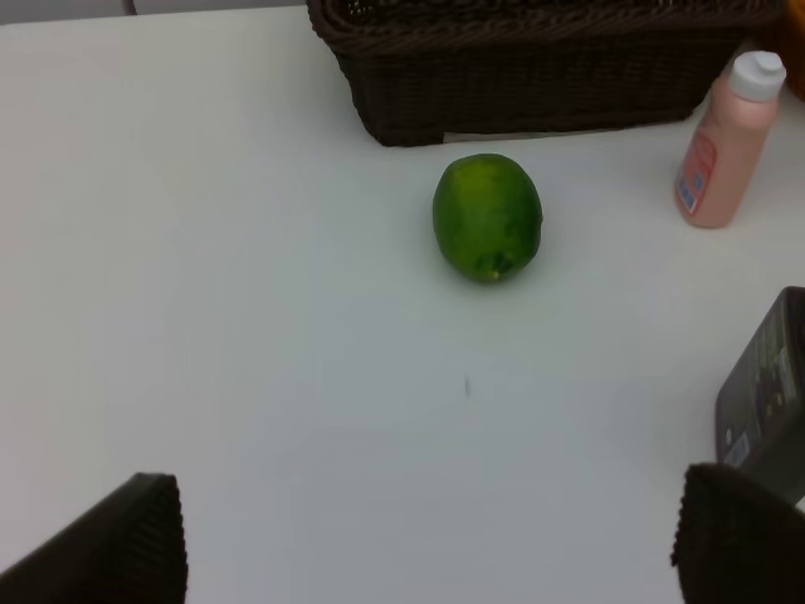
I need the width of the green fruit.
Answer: 6.2 centimeters or so.
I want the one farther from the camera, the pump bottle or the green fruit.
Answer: I think the green fruit.
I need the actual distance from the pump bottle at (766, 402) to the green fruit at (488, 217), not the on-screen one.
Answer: Best guess: 16.6 centimeters.
